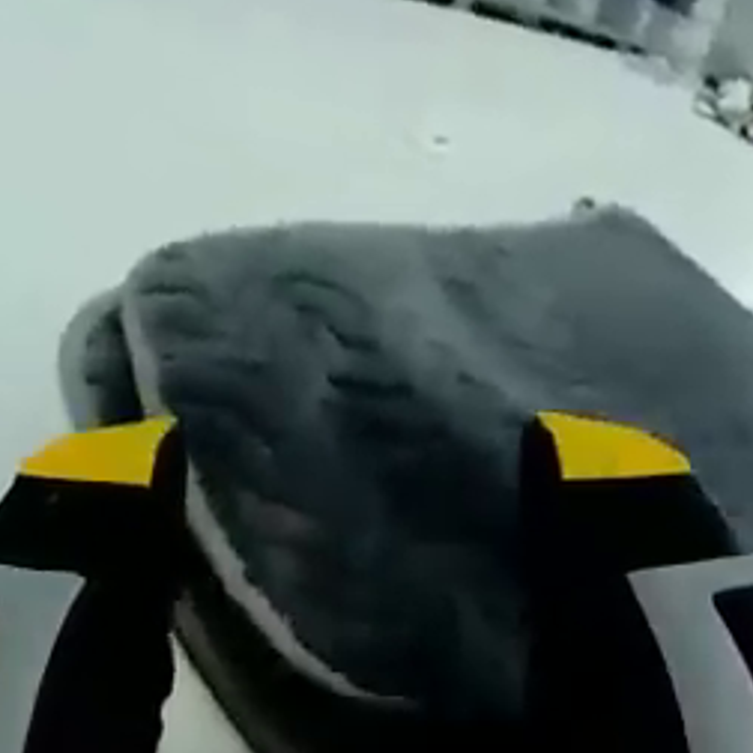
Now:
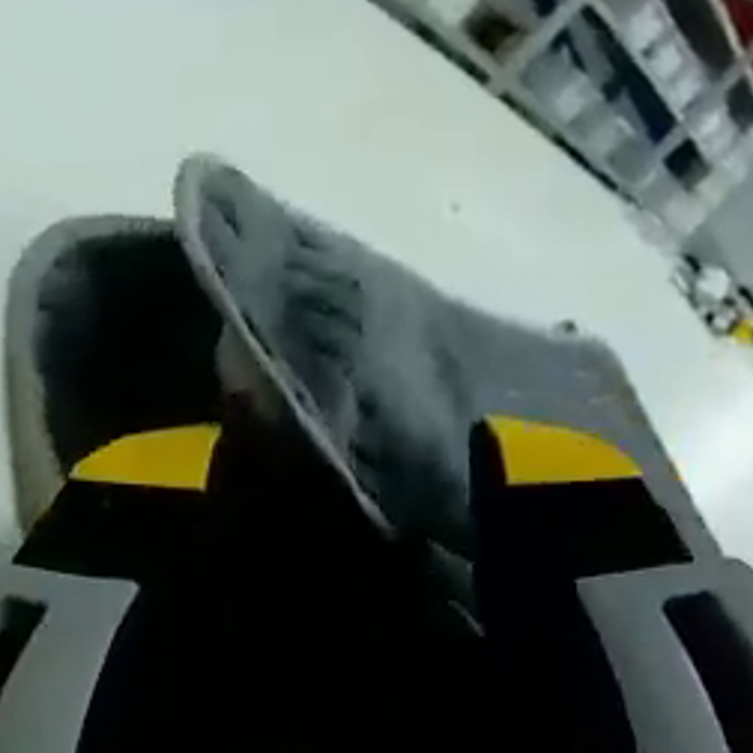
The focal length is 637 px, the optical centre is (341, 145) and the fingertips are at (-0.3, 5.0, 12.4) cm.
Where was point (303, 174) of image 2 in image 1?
[290, 177]
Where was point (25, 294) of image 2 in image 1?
[73, 374]
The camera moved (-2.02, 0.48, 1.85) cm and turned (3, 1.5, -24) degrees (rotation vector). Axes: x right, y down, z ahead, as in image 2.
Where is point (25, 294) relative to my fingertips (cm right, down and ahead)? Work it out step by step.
Same point in image 1: (73, 374)
Lens distortion: too large to triangulate
Depth by eye ≈ 14.1 cm
Right of the camera ≈ -7.8 cm
Down from the camera ≈ 3.7 cm
From the fingertips = (right, down, depth) - fingertips = (-7.8, 3.7, 14.1) - (-0.3, 5.0, 12.4) = (-7.5, -1.3, 1.7) cm
Is that point where the fingertips would close? no
